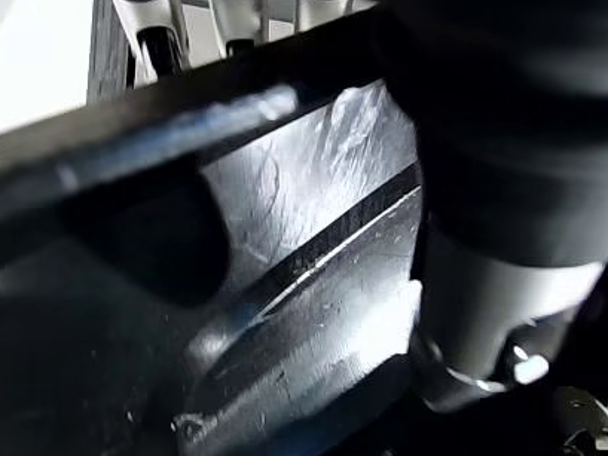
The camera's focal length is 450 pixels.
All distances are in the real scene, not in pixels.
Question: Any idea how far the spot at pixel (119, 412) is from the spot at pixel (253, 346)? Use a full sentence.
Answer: The actual distance between the spot at pixel (119, 412) and the spot at pixel (253, 346) is close to 3.6 cm.

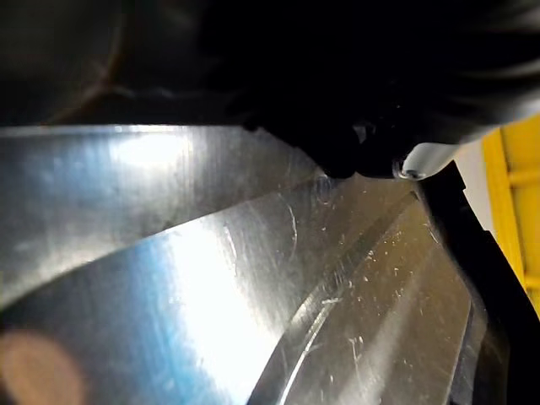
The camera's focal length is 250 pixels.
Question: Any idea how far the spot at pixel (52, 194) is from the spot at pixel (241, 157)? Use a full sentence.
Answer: The actual distance between the spot at pixel (52, 194) and the spot at pixel (241, 157) is close to 5.7 cm.

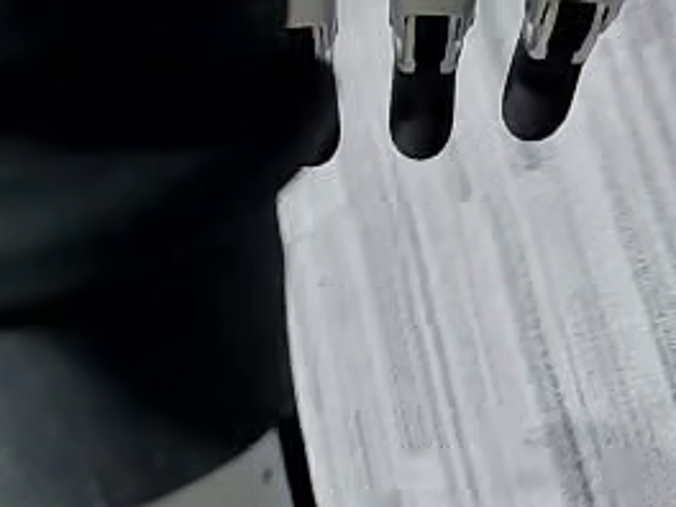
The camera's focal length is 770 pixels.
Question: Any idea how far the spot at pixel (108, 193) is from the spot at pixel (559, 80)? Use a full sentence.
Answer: The actual distance between the spot at pixel (108, 193) and the spot at pixel (559, 80) is close to 12.1 cm.

